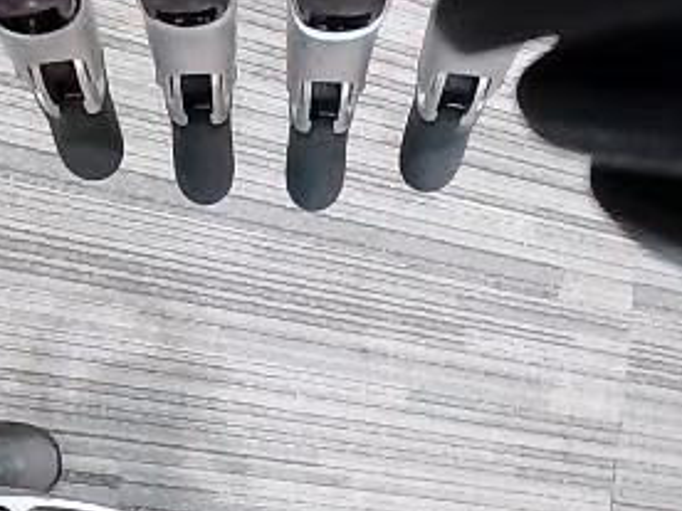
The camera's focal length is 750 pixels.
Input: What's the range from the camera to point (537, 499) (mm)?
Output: 659 millimeters
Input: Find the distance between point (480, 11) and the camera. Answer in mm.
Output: 82 millimeters
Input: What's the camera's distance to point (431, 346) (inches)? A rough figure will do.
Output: 25 inches
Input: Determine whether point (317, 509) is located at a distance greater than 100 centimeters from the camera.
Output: no
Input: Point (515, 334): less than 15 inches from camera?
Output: no
